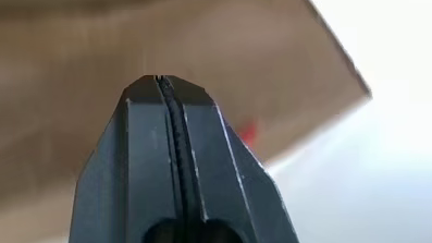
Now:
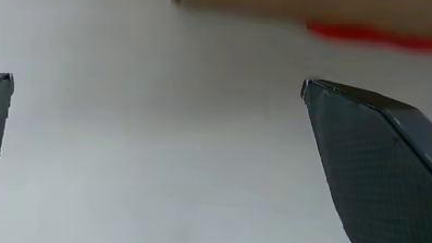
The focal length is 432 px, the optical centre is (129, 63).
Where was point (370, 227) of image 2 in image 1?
on the gripper
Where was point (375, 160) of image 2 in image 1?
on the gripper
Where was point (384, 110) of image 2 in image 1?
on the gripper
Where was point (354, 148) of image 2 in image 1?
on the gripper
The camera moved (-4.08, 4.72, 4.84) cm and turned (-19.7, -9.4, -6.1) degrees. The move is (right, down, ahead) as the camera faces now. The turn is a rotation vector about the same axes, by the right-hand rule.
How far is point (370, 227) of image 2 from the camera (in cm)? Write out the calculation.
Same point in image 1: it moves with the camera, so can't triangulate
Depth by eye: about 7.4 cm
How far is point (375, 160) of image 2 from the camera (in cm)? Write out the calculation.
Same point in image 1: it moves with the camera, so can't triangulate
Depth by eye: about 7.2 cm
